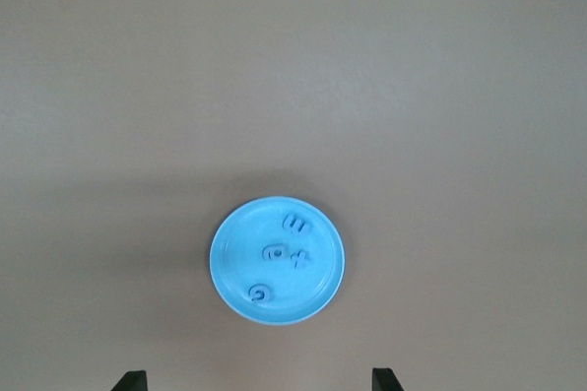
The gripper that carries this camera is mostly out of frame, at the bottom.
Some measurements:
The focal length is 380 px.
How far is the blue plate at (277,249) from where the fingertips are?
40.9 centimetres
